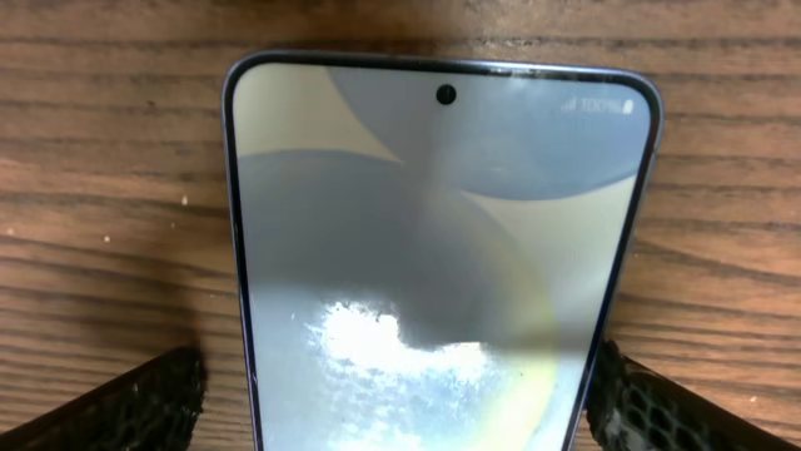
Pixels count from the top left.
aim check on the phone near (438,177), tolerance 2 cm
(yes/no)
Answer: No.
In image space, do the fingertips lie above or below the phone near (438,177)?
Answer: Below.
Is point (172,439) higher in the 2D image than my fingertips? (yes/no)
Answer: No.
